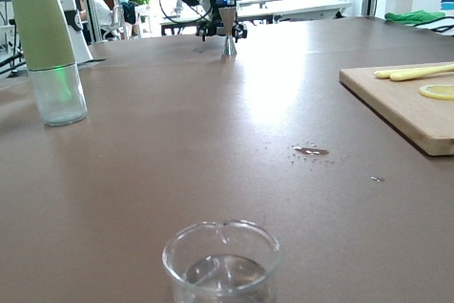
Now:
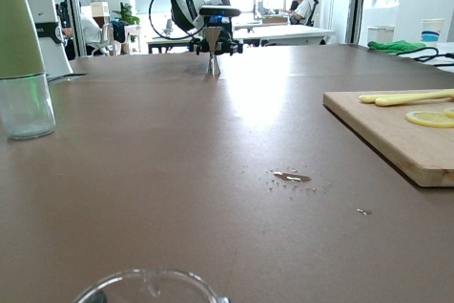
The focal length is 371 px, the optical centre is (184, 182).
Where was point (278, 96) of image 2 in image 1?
[295, 74]
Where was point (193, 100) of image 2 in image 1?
[212, 82]
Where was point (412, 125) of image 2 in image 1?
[425, 99]
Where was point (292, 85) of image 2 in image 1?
[308, 63]
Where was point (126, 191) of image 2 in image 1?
[162, 168]
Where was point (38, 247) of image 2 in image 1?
[93, 217]
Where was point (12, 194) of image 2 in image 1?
[61, 174]
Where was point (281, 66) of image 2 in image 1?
[297, 43]
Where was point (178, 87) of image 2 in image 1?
[197, 69]
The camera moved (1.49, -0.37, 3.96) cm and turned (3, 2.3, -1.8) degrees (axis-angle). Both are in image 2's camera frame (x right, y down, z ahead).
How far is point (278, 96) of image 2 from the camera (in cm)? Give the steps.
Same point in image 1: (295, 74)
Lens distortion: small
With the camera's turn undone = (295, 74) rotated by (-3, -2.3, 1.8) degrees = (281, 99)
Shift in x = 281 - 278 = 3 px, too small to triangulate
Depth ≈ 67.3 cm
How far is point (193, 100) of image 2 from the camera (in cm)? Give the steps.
Same point in image 1: (212, 82)
Lens distortion: small
With the camera's turn undone = (212, 82) rotated by (-3, -2.3, 1.8) degrees = (200, 103)
Shift in x = 200 - 193 = 7 px, too small to triangulate
Depth ≈ 68.1 cm
